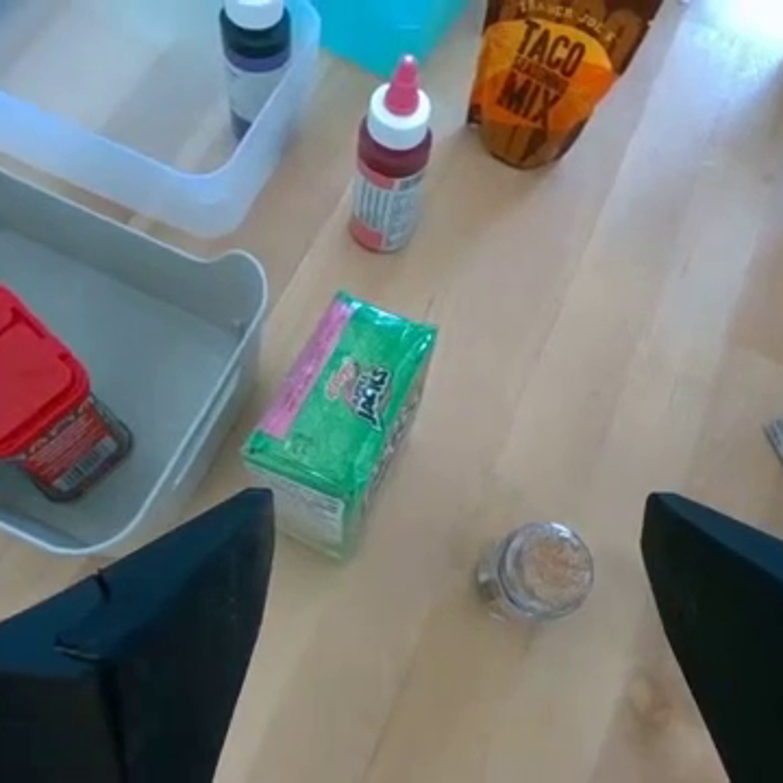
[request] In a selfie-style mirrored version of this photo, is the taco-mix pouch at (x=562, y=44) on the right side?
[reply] no
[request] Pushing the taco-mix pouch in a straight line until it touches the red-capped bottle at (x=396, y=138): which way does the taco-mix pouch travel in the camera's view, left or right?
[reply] left
